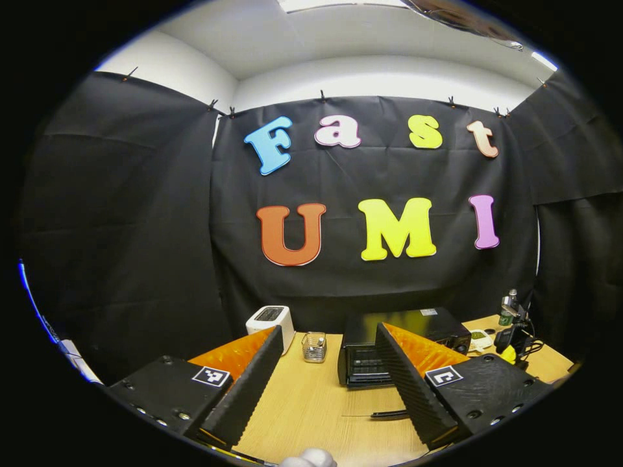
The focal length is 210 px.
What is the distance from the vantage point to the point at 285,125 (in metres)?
0.936

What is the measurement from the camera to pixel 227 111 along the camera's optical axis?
99.6 cm

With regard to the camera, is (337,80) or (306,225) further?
(337,80)

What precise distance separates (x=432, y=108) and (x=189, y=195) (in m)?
1.329

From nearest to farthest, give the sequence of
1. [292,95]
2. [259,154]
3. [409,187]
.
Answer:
[409,187] < [259,154] < [292,95]

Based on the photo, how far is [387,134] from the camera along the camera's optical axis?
85.0 cm

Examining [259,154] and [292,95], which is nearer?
[259,154]

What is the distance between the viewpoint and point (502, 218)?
0.691 m

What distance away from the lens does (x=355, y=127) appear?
2.897ft

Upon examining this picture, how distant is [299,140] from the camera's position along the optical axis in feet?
3.005

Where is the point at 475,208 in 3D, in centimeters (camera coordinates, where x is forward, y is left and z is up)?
(72.0, -73.6, 13.6)

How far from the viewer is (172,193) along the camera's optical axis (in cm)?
68.0

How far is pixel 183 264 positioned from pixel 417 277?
0.943m

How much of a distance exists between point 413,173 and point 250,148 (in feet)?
2.648

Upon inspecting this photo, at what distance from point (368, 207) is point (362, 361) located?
2.121 feet

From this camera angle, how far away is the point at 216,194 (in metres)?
0.890

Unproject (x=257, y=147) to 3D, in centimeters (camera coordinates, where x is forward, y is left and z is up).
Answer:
(93.9, 27.7, 48.7)

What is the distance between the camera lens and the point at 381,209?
0.808 m

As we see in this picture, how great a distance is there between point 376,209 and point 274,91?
47.95 inches

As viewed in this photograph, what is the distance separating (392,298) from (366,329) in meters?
0.332

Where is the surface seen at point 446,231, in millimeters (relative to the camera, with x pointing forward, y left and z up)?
(746, -571, 11)

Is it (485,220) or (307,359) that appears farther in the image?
(485,220)

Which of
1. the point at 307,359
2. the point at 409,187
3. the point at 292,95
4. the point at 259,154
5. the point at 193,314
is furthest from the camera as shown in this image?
the point at 292,95
